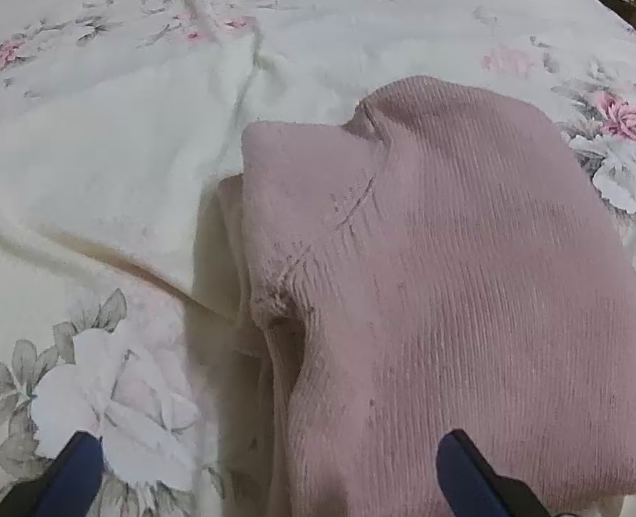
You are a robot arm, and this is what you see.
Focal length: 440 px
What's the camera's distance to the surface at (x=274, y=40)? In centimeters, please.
around 48.3 cm
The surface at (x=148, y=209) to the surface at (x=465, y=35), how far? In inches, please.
around 18.7 in
